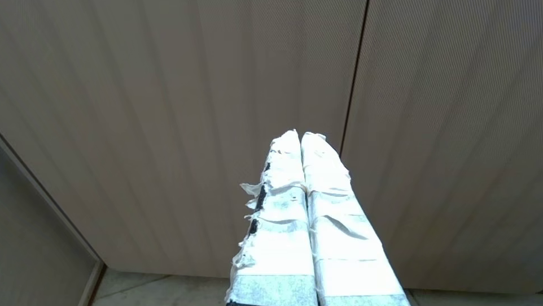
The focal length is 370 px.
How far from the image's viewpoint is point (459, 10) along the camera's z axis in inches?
11.98

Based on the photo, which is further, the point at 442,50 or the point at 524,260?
the point at 524,260

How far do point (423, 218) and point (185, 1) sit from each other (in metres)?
0.427

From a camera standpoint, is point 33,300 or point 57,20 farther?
point 33,300

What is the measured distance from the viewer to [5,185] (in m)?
0.534

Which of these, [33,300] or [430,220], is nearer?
[430,220]

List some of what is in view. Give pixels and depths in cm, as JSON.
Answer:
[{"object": "closed ribbed doors", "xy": [189, 73], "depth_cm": 36.8}]

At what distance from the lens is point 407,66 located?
13.63 inches

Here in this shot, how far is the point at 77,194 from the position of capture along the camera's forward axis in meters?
0.548

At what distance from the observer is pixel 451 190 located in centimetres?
48.0

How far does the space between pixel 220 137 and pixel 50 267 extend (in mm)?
448

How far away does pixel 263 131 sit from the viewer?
1.380 feet

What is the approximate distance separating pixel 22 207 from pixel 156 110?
0.334 m

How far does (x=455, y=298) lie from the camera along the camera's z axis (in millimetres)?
753

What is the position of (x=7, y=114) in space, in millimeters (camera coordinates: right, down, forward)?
(-312, -45, 434)

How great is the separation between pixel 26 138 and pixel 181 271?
0.389 m

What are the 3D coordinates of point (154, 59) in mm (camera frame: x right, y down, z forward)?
(-113, -90, 360)

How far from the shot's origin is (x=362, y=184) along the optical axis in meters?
0.481
